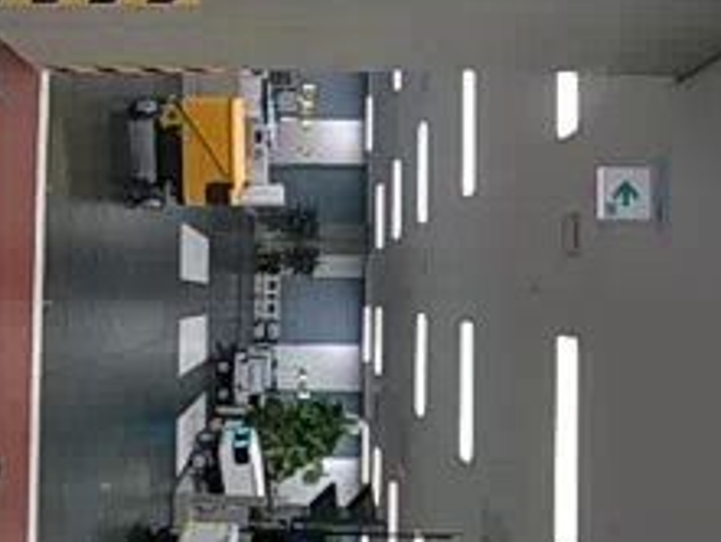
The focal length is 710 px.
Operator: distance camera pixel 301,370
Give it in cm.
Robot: about 1175.8 cm
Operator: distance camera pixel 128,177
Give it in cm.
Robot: about 472.1 cm
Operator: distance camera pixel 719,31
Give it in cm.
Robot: about 257.9 cm
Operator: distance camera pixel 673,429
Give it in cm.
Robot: about 310.8 cm
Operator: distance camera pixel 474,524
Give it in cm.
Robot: about 629.0 cm
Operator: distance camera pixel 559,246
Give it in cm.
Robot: about 449.0 cm
